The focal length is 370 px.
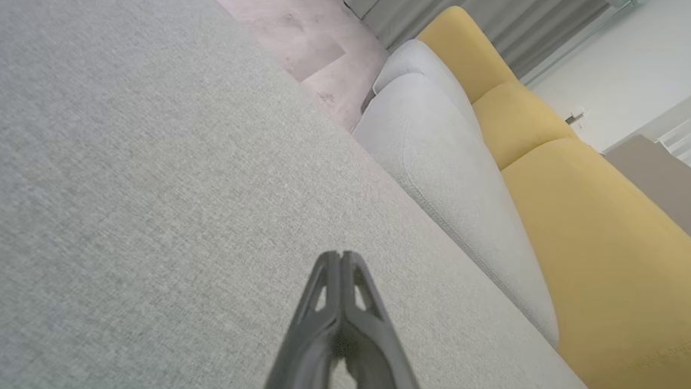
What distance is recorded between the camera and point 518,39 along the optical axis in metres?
3.313

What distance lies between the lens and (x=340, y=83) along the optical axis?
73.26 inches

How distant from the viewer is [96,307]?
0.129 meters

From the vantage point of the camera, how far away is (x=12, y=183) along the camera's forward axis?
13.4 centimetres

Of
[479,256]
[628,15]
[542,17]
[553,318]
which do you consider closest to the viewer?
[479,256]

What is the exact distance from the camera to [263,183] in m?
0.236

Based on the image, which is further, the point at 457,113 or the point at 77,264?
the point at 457,113

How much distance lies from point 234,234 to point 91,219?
6.6cm

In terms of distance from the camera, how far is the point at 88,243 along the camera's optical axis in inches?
5.51

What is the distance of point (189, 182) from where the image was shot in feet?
0.636

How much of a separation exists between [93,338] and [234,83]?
218 mm

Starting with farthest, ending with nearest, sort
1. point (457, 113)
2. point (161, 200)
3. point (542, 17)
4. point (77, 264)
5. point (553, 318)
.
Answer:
point (542, 17)
point (457, 113)
point (553, 318)
point (161, 200)
point (77, 264)

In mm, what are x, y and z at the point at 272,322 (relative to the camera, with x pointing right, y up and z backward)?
(-36, -63, -177)

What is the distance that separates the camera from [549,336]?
73.1 cm

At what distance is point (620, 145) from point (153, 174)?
6.771 feet

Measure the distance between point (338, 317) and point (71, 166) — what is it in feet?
0.474

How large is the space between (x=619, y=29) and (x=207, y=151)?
3.329 m

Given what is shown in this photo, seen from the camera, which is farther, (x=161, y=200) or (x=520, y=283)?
(x=520, y=283)

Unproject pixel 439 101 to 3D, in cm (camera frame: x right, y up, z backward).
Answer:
(31.4, 30.9, -127.7)

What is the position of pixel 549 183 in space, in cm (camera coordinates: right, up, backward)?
(72.5, 3.6, -132.9)

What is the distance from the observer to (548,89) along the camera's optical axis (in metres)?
2.785

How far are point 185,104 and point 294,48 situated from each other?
5.071ft

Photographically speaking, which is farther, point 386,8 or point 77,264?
point 386,8
